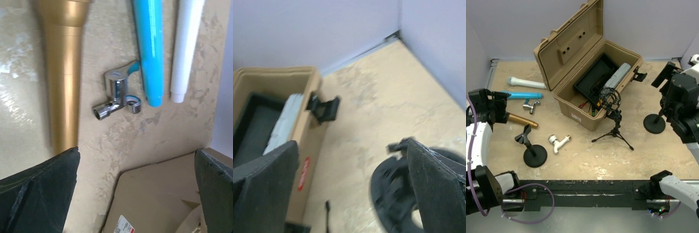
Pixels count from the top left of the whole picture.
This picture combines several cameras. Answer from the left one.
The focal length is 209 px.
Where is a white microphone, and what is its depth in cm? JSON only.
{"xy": [186, 48], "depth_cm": 34.0}
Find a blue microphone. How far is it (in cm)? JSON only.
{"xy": [149, 48], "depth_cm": 28.2}
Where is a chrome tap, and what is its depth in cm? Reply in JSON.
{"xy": [115, 94], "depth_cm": 28.3}
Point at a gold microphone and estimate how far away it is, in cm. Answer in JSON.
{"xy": [63, 72], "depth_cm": 20.4}
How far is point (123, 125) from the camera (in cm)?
35.4
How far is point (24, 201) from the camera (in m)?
0.079
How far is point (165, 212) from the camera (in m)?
0.324
